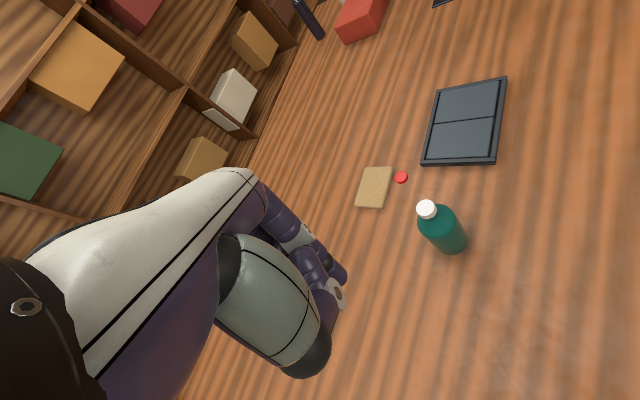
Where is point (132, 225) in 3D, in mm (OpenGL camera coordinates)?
(-44, -6, -62)

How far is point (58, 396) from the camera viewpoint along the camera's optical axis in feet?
0.122

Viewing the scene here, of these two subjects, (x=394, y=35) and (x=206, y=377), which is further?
(x=394, y=35)

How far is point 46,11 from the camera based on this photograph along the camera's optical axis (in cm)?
128.6

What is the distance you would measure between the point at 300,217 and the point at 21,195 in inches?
46.57

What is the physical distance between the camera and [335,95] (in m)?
1.158

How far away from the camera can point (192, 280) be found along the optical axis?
0.204 feet

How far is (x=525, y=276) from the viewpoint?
52.9cm

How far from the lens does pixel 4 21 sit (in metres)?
1.192

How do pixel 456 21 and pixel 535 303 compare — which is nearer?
pixel 535 303

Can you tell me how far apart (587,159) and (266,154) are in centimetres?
110.3

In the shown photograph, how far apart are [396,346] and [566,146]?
1.886ft

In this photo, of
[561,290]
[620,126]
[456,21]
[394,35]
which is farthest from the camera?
[394,35]

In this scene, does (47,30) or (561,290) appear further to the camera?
(47,30)

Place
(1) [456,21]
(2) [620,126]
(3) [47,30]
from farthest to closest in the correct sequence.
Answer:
(3) [47,30]
(1) [456,21]
(2) [620,126]

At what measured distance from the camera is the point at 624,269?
455 millimetres

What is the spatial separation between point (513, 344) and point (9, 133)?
179.7 centimetres

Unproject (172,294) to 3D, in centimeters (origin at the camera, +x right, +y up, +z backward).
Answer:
(-3.1, -2.0, -5.7)

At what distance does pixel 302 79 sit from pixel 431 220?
113.9cm

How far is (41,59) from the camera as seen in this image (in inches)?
44.41

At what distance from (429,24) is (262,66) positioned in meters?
1.392

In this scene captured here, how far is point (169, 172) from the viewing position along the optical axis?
173.5 cm

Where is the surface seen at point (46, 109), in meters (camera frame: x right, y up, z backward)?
(-1.328, 0.439, -1.304)
